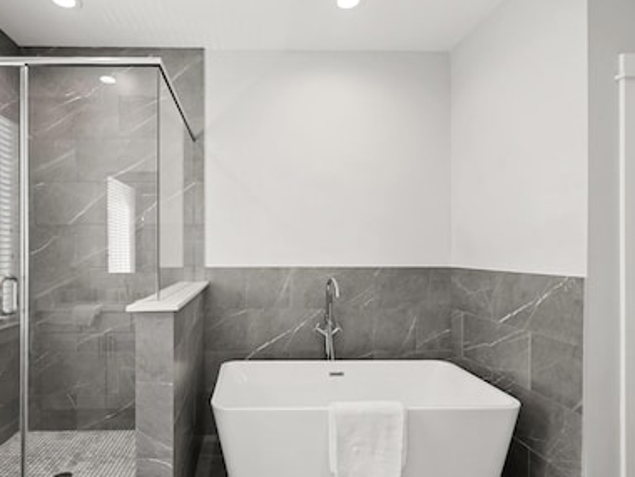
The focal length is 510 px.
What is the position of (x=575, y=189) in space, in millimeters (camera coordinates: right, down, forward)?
(1104, -210, 2408)

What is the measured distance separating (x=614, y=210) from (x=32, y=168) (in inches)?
97.5

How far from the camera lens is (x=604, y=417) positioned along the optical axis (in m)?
2.35

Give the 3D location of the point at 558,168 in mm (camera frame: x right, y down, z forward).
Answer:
(1088, -321, 2529)

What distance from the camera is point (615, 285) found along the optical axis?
7.73ft

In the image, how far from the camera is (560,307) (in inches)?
97.9

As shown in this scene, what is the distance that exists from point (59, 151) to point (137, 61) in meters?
0.51

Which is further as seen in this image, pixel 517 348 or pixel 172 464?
pixel 517 348

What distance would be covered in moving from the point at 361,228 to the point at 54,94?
215 cm

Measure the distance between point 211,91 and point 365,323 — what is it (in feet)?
6.26

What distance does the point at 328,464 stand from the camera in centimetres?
236

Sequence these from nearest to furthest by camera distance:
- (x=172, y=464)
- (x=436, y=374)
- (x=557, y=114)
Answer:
1. (x=172, y=464)
2. (x=557, y=114)
3. (x=436, y=374)

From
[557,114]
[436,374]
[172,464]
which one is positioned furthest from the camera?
[436,374]

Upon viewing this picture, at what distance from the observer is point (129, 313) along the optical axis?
217 cm

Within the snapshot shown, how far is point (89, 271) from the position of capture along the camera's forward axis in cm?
212

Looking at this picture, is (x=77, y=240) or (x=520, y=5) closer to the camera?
(x=77, y=240)

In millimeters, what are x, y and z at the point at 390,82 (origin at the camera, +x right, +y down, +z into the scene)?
(477, -1069, 3641)

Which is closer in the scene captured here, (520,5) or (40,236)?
(40,236)

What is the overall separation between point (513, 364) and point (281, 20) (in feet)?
7.69

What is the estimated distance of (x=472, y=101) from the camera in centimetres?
340

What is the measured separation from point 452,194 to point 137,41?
2369 mm

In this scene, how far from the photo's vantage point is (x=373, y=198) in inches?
142

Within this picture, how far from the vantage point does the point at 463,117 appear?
3.52m
